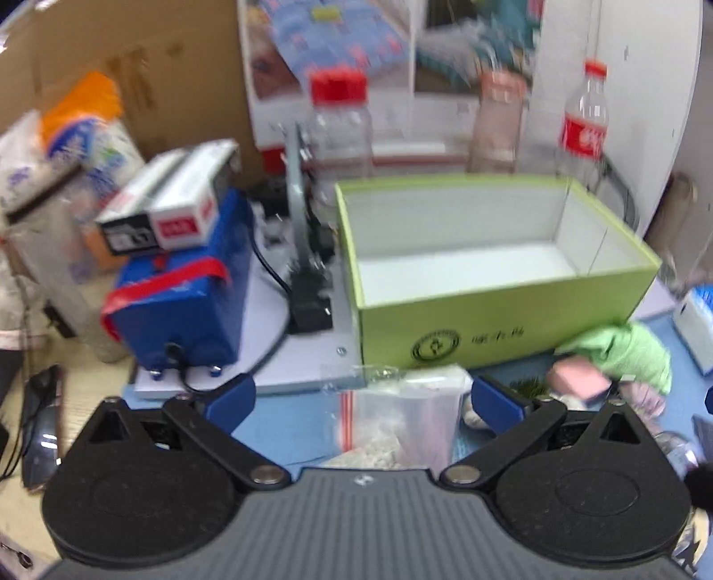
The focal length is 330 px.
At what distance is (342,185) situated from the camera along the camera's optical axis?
28.8 centimetres

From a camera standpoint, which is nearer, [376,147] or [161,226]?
[161,226]

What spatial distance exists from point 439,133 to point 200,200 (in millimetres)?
333

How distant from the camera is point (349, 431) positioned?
195mm

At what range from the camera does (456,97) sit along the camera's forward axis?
38.0 cm

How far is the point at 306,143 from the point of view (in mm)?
297

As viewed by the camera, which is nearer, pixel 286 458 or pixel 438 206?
pixel 286 458

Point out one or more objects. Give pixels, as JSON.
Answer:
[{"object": "green box", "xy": [495, 286]}, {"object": "clear zip bag", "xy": [401, 413]}]

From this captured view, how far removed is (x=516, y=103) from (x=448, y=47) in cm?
13.2

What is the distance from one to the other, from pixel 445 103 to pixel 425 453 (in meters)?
0.41

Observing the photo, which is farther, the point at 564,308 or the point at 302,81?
the point at 302,81

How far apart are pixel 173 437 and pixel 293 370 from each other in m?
0.18

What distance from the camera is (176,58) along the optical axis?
27.4 centimetres

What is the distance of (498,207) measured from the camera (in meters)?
0.34

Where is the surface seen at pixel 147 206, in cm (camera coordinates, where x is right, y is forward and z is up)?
(-17.1, 21.1, 7.1)

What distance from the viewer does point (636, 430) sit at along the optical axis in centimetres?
6.3

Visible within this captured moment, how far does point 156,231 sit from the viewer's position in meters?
0.22

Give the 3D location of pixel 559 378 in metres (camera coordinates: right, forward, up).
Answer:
(0.162, 0.239, -0.068)
